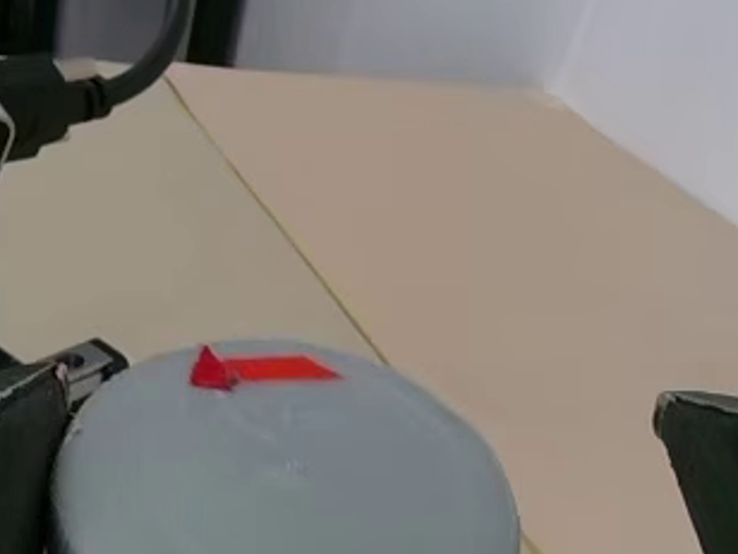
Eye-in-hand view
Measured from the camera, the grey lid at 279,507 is 8.5 cm away.
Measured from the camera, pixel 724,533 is 9.1 cm away.
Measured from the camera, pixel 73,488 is 8.4 cm away.
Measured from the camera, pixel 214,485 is 8.5 cm away.
